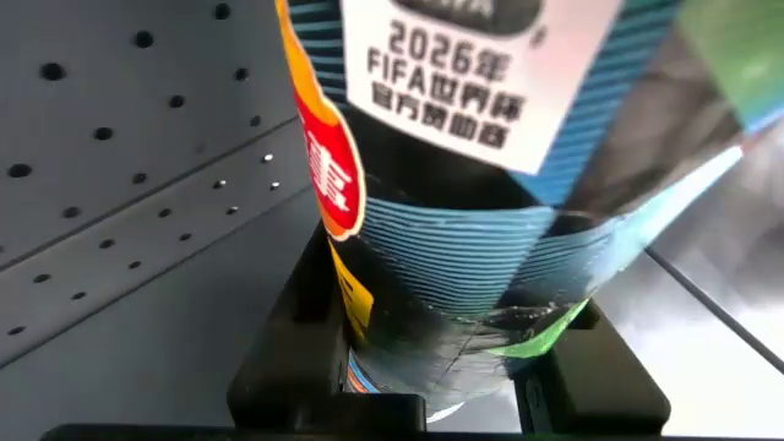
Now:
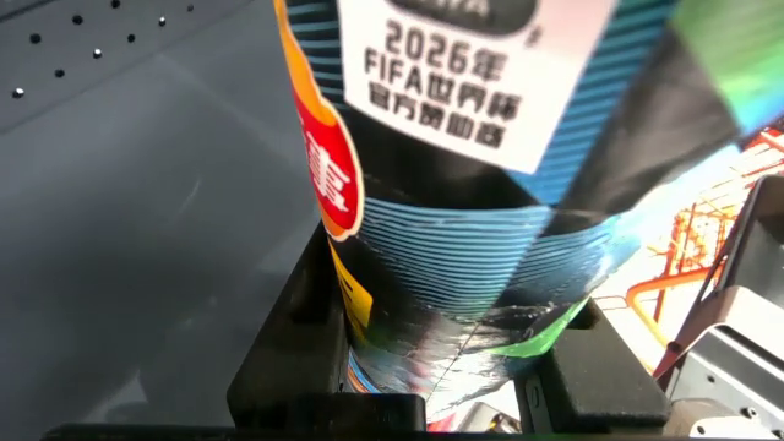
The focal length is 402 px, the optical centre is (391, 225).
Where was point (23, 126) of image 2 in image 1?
[182, 269]
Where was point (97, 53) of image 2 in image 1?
[274, 183]
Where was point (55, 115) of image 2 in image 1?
[216, 256]
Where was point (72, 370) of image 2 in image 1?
out of view
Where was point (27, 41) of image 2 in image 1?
[209, 187]
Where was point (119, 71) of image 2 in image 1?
[291, 199]
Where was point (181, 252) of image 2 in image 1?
out of view
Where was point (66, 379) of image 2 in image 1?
out of view
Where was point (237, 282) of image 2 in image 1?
out of view
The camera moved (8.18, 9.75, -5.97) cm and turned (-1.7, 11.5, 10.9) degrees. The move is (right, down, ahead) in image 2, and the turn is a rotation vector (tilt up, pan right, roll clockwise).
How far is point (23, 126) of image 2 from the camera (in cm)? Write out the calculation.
In image 1: (182, 269)
Lens distortion: small
Without the rotation = (182, 269) rotated by (1.7, -11.5, -10.9) degrees = (81, 314)
Parallax in y = 314 - 126 = 188 px
Pixels from centre = 314 - 225 = 89 px
Depth = (focal length * move down - pixels from centre * move ahead) / parallax = (402 * 9.75 - 89 * (-5.97)) / 188 = (3919.5 - (-531.33)) / 188 = 4450.83 / 188 = 23.7 cm
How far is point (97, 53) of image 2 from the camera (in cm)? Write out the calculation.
In image 1: (274, 183)
Lens distortion: small
Without the rotation = (274, 183) rotated by (1.7, -11.5, -10.9) degrees = (172, 200)
Parallax in y = 200 - 53 = 147 px
Pixels from centre = 200 - 225 = -25 px
Depth = (focal length * move down - pixels from centre * move ahead) / parallax = (402 * 9.75 - (-25) * (-5.97)) / 147 = (3919.5 - 149.25) / 147 = 3770.25 / 147 = 25.6 cm
